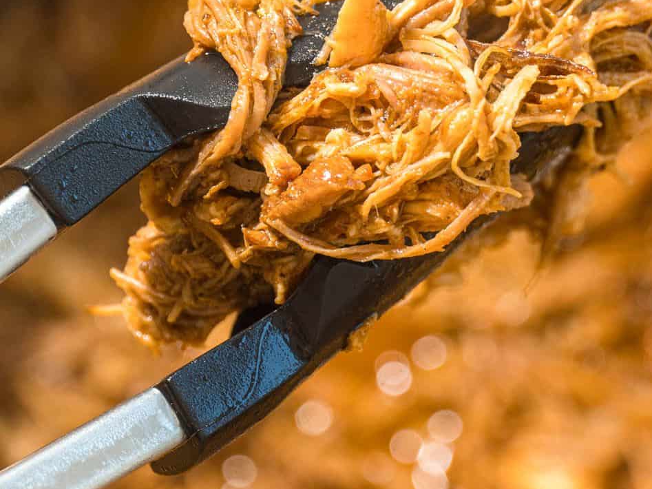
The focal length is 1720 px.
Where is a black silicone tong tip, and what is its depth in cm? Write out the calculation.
Position in the image: (305, 331)
Edge pixels: (153, 465), (576, 127)
Span in pixels = √((576 - 153)² + (465 - 127)²) = 541 px
Real span ≈ 8.8 cm
Depth = focal length · real span / span in pixels = 1720 · 8.8 / 541 = 28.0 cm
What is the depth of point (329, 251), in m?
0.282
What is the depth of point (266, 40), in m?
0.288
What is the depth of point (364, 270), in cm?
28.6
